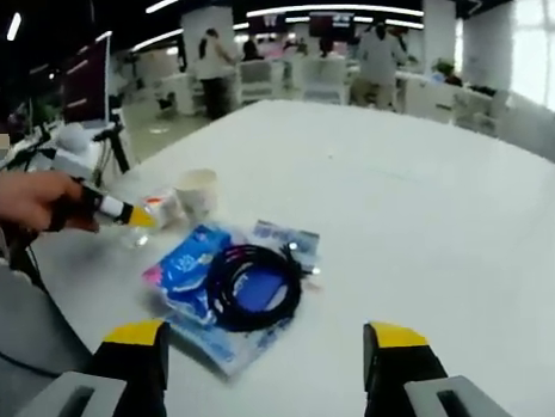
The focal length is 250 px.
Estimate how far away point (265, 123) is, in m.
0.85
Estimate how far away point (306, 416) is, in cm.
16.9
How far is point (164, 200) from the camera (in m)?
0.40
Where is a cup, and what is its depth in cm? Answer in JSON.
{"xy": [189, 190], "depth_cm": 35.7}
